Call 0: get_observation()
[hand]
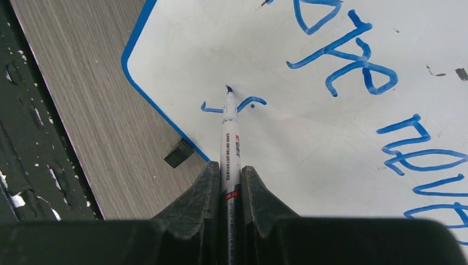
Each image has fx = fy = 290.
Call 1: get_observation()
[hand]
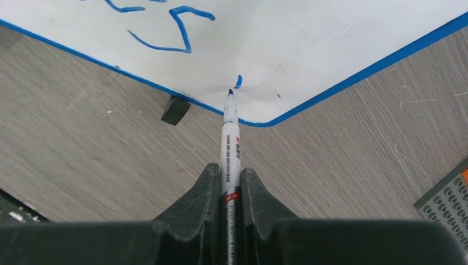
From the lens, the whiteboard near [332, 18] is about 0.122 m away.
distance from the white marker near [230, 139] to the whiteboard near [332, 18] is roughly 0.075 m
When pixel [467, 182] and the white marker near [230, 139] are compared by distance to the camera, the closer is the white marker near [230, 139].
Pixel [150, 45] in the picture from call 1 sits 0.169 m from the camera.
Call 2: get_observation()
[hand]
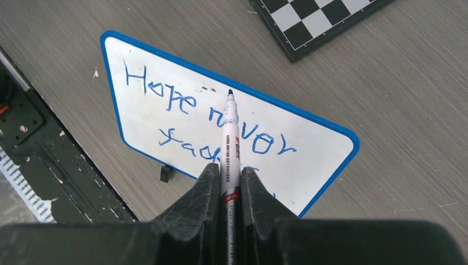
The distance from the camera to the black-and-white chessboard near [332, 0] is 0.462 m.
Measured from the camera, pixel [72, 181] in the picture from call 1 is 0.246 m away.
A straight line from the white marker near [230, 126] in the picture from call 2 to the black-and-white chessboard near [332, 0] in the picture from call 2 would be 0.399 m long.
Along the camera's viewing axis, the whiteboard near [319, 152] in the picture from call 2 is 0.305 m out.
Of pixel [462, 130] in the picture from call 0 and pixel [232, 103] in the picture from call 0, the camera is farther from pixel [232, 103] in the picture from call 0.
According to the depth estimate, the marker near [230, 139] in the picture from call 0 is 0.151 m from the camera.
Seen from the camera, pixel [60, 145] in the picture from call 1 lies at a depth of 0.235 m.
